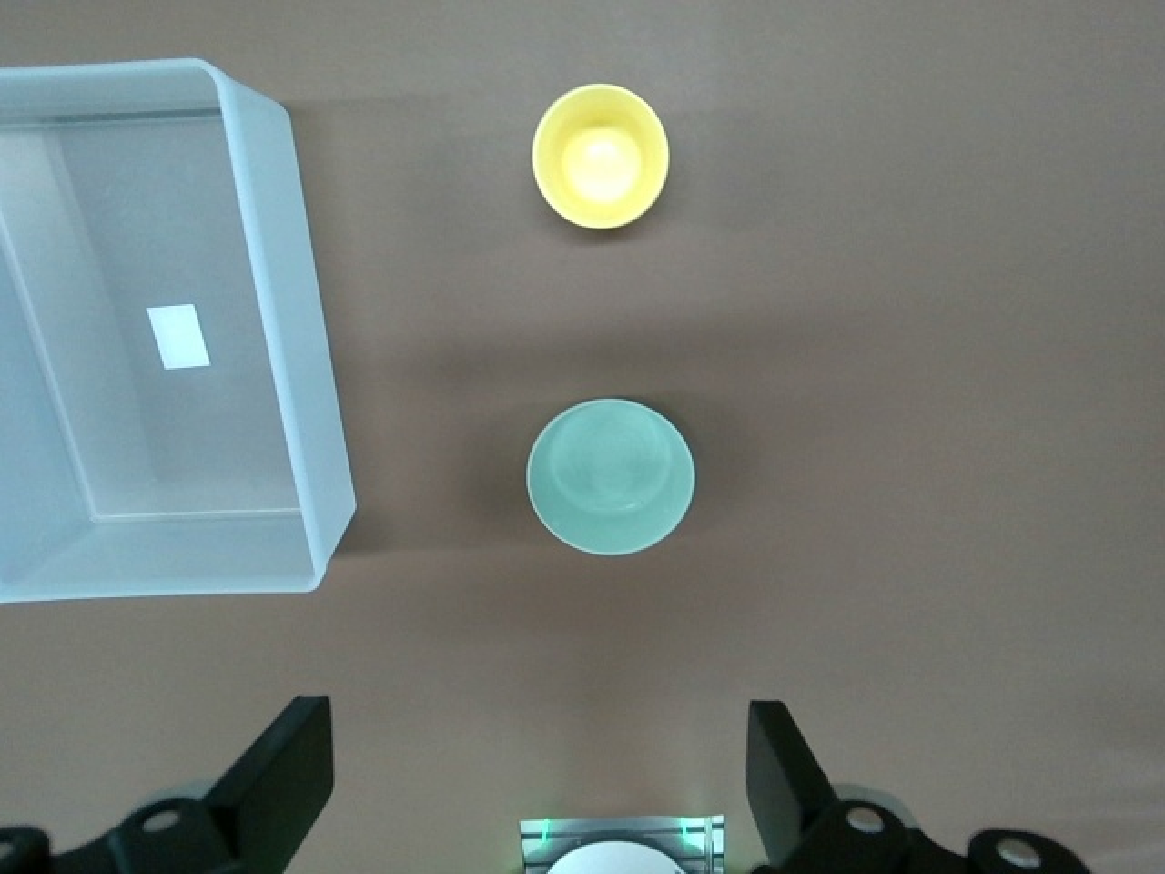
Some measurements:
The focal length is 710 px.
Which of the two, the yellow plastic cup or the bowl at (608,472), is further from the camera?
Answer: Probably the bowl.
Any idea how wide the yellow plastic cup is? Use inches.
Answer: Maybe 3.3 in.
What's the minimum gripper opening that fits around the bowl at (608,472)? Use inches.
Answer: Probably around 4.9 in.
